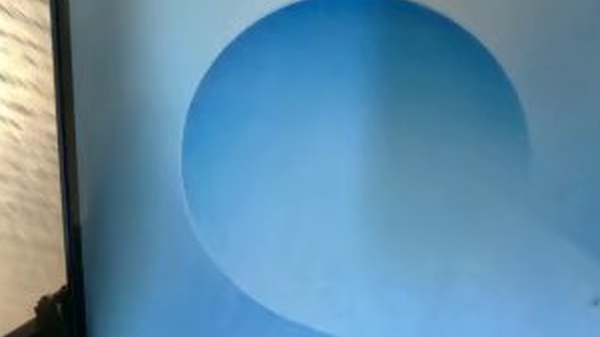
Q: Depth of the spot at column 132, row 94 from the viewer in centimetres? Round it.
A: 8cm
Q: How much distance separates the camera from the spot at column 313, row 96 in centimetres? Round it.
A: 7cm
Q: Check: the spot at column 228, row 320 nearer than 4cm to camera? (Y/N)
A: N
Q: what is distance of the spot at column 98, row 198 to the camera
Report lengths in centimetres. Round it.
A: 8cm
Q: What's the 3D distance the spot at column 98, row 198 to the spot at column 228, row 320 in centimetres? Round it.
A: 2cm
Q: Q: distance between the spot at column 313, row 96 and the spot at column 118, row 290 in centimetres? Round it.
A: 4cm
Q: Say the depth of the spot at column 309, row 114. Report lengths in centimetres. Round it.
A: 7cm
